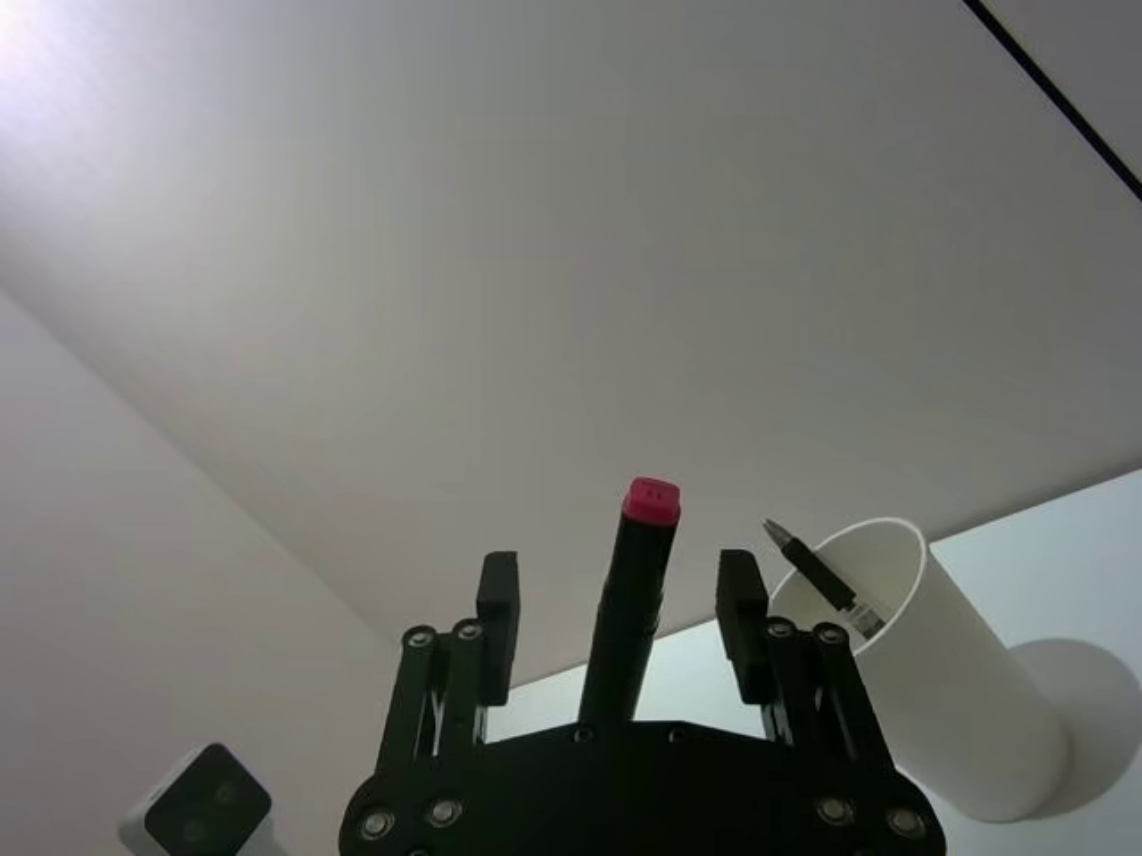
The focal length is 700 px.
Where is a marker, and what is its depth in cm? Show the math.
Location: (628, 591)
Edges: (601, 598), (658, 610)
Span in pixels = sqrt((658 - 601)**2 + (610 - 598)**2) = 58 px
True span ~ 1.3 cm
Depth = focal length * true span / span in pixels = 700 * 1.3 / 58 = 15.7 cm
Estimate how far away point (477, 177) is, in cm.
47.4
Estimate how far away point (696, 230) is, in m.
0.42
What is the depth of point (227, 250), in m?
0.65
